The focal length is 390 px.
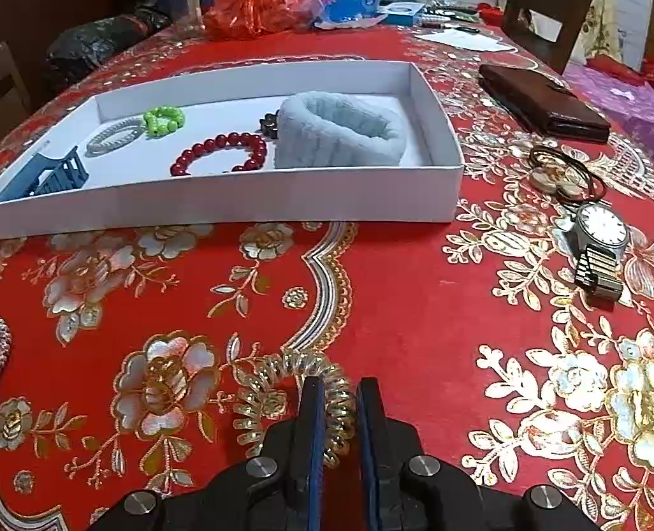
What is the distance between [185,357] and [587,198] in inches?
9.92

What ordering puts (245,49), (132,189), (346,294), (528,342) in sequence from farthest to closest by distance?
(245,49) > (132,189) > (346,294) > (528,342)

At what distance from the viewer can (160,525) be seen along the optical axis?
6.0cm

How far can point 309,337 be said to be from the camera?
154 mm

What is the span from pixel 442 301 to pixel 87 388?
15.7cm

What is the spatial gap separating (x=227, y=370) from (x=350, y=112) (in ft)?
0.49

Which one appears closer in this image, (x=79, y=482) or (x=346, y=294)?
(x=79, y=482)

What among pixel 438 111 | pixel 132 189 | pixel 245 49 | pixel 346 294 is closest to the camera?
pixel 346 294

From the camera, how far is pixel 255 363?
0.15 metres

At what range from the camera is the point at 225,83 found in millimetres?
347

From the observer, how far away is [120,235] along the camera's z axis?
0.21 metres

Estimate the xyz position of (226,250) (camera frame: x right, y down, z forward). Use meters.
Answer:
(-0.051, -0.008, 0.195)

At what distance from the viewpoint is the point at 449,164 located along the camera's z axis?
0.20 meters

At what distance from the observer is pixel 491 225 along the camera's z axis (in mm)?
200

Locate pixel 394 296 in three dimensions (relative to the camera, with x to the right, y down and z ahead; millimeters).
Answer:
(29, 13, 167)

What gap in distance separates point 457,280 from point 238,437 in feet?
0.38

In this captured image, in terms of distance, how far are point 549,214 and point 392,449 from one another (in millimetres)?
186

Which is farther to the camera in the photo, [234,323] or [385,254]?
[385,254]

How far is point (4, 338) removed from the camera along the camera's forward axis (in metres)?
0.15

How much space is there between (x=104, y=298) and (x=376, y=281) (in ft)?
0.44

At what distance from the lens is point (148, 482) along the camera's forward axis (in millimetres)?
111

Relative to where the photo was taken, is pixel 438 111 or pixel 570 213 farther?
pixel 438 111

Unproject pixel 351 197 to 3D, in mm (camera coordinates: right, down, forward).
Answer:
(12, -33, 192)
